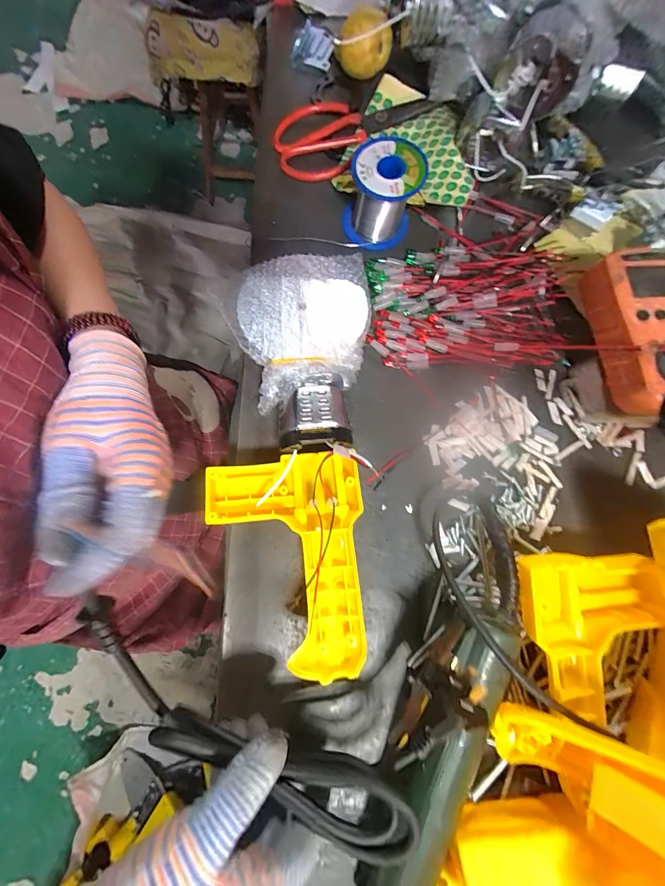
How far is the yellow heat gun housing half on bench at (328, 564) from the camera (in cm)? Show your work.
Endpoints: (322, 451), (322, 686)
Real size ≈ 17.8 cm
Size in the image = 686 − 451 = 235 px
Focal length ≈ 340 px
Depth = focal length × real size ÷ size in the image = 340 × 17.8 ÷ 235 = 25.8 cm
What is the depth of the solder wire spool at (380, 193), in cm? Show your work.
Endpoints: (401, 137), (359, 247)
Real size ≈ 11.1 cm
Size in the image = √((401 − 359)² + (247 − 137)²) = 118 px
Depth = focal length × real size ÷ size in the image = 340 × 11.1 ÷ 118 = 32.0 cm
